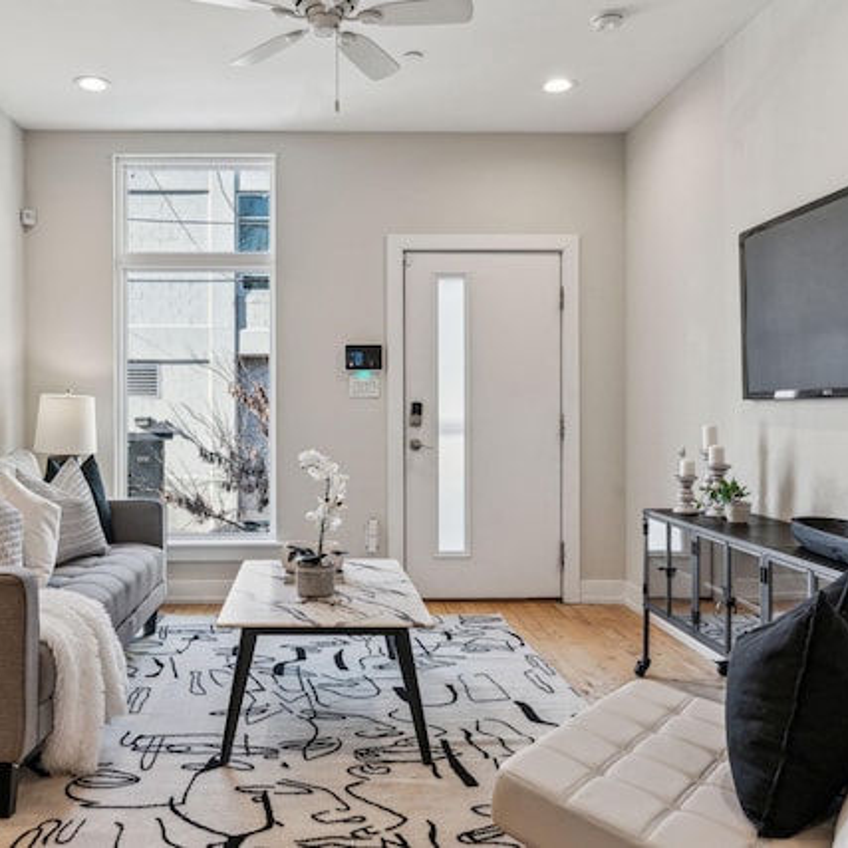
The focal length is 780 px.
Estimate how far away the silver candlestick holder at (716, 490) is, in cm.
318.2
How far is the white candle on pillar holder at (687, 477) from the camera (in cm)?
330.5
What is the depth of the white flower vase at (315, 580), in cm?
274.8
